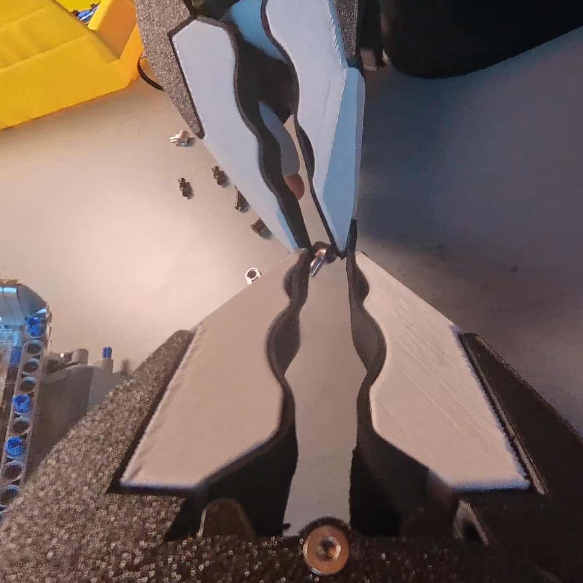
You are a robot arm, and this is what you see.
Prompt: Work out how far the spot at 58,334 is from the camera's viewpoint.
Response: 268 millimeters

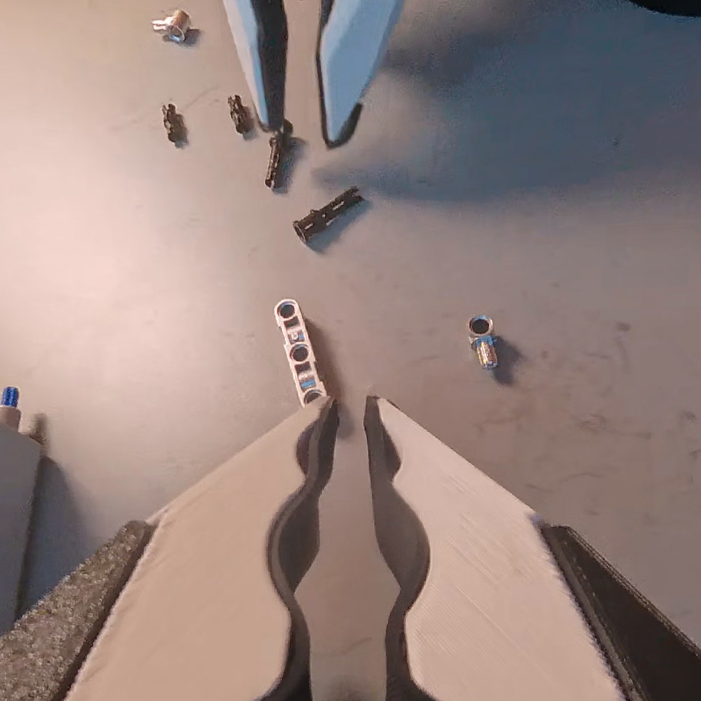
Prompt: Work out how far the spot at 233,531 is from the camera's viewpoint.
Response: 92 millimeters

